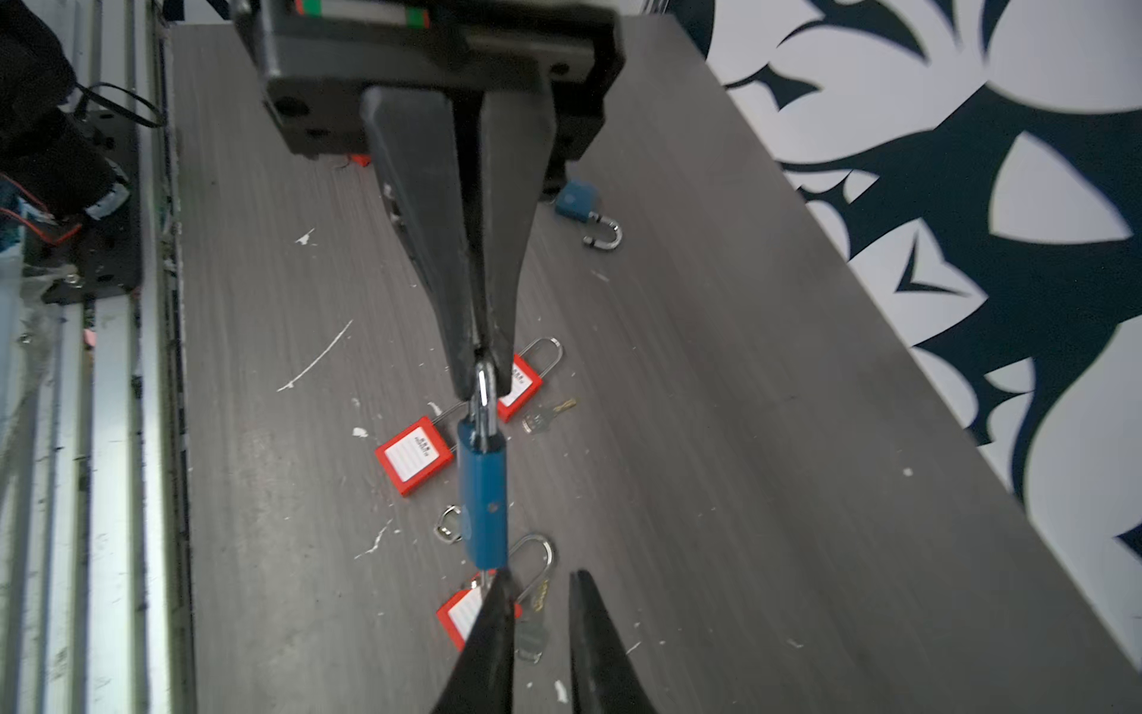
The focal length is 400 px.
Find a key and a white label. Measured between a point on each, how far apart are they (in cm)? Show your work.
Key: pixel (537, 422), depth ≈ 35.1 cm
White label: pixel (410, 454), depth ≈ 30.2 cm
Offset across the image ≈ 9.5 cm
Depth offset = 35.1 − 30.2 = 4.9 cm
Total distance = √(offset across the image² + depth offset²) = √(9.5² + 4.9²) = 10.7 cm
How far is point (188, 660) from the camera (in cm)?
25.4
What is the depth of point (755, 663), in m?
0.305
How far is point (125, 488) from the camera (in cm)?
27.8
